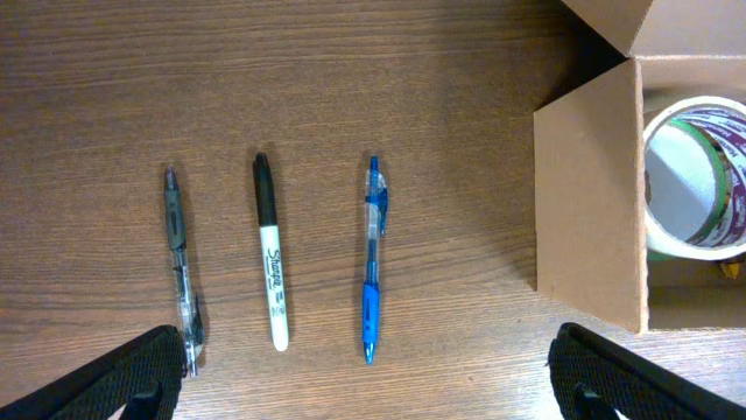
the marker seen at [262, 175] from gripper fingertips: 0.190 m
in-plane offset from the tool axis to the box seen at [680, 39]: 0.148 m to the right, 0.067 m up
tool-frame planar TCP move to the tape roll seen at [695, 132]: 0.198 m to the right, 0.015 m up
